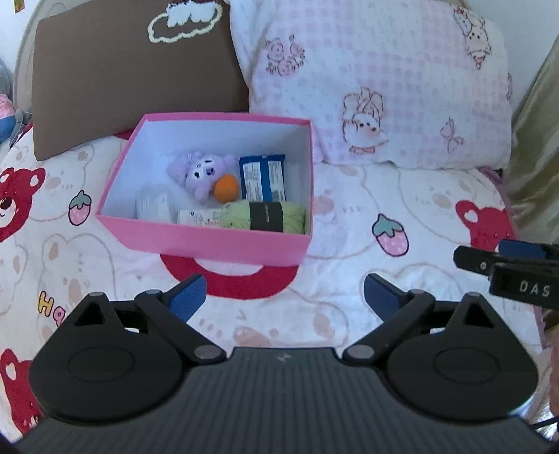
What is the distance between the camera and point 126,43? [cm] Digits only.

37

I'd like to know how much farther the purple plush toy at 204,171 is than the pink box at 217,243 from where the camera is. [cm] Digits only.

9

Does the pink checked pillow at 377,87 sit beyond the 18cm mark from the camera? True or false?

True

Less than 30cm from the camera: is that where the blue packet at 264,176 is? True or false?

False

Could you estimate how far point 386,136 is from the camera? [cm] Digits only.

45

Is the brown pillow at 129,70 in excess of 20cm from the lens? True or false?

True

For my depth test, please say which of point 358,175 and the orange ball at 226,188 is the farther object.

point 358,175

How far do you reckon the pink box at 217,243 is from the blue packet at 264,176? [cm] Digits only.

16

